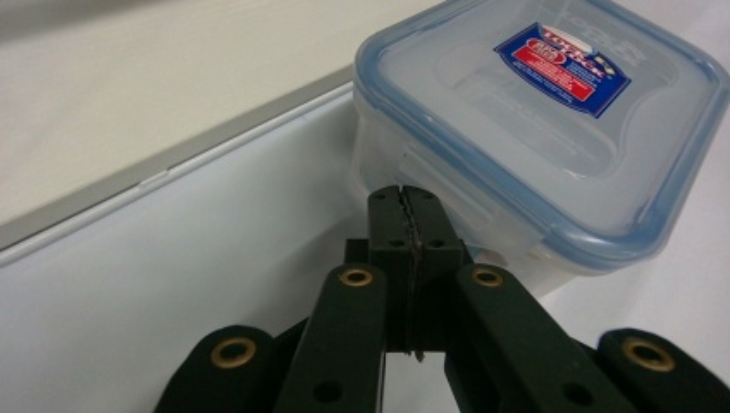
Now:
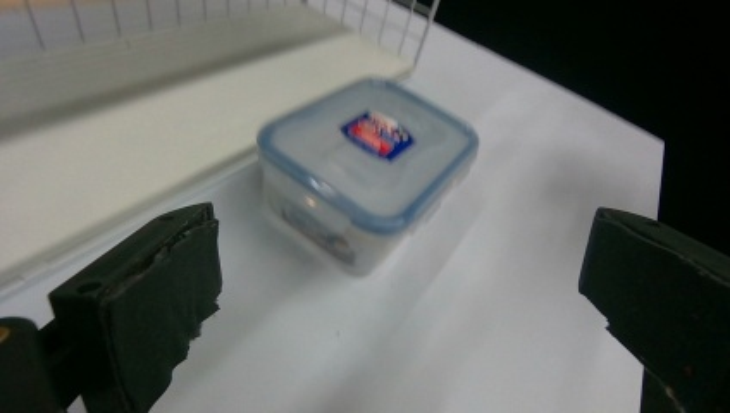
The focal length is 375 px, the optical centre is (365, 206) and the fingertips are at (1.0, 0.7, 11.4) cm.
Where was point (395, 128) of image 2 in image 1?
[588, 53]
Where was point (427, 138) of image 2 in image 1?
[647, 75]
